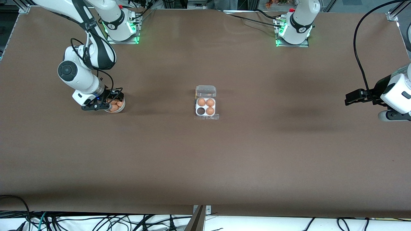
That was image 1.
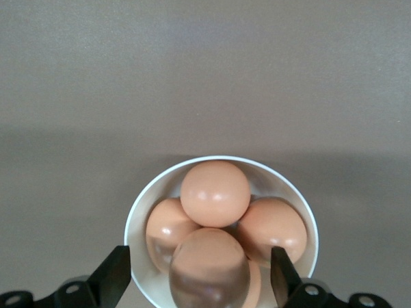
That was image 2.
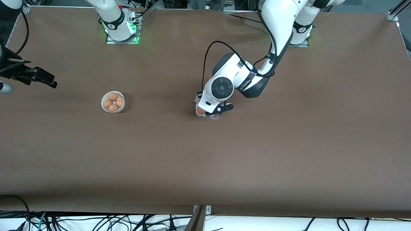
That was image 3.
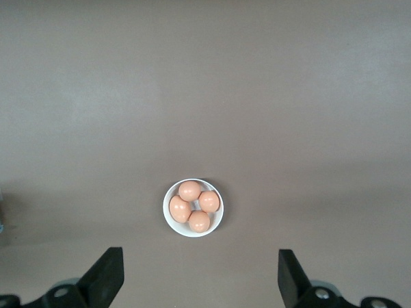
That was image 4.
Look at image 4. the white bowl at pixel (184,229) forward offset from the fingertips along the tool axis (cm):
35.8
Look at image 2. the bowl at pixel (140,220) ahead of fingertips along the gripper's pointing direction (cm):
1.2
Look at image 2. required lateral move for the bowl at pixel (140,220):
left
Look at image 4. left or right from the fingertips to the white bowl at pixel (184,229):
left
